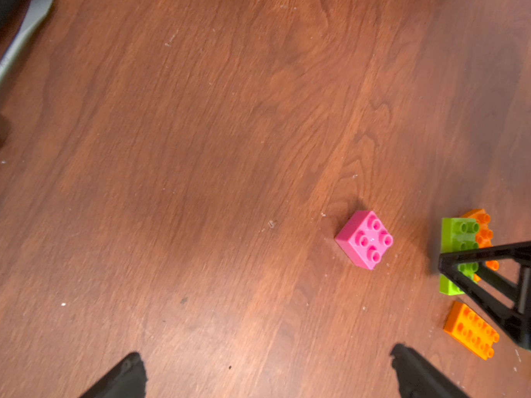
**From the TCP, which is closer: the pink brick seen at 364,240 or the lime-green brick seen at 460,230? Tell me briefly.**
closer: the pink brick

